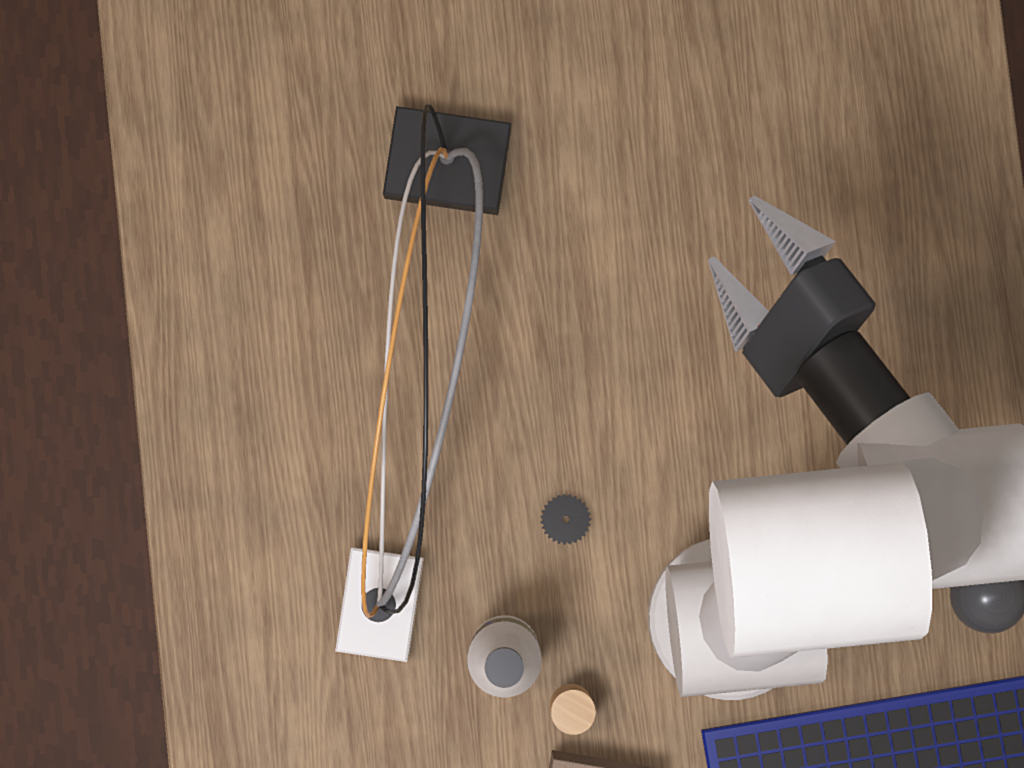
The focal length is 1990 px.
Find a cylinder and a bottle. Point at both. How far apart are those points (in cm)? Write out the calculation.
Cylinder: at (572, 709), depth ≈ 168.1 cm
Bottle: at (504, 656), depth ≈ 152.2 cm
Gap in the image plane ≈ 8.7 cm
Depth gap = 168.1 - 152.2 = 15.9 cm
Total distance = √(gap in the image plane² + depth gap²) = √(8.7² + 15.9²) = 18.1 cm
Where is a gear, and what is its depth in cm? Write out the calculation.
Location: (559, 526)
Opposite edges: (565, 495), (565, 544)
Size in pixels = 544 - 495 = 49 px
Physical size ≈ 4.3 cm
Distance = focal length × physical size / size in pixels = 1990 × 4.3 / 49 = 174.6 cm
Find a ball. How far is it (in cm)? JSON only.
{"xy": [989, 605], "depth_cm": 169.0}
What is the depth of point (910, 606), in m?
1.16
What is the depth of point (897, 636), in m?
1.18
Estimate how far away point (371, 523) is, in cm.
175.9
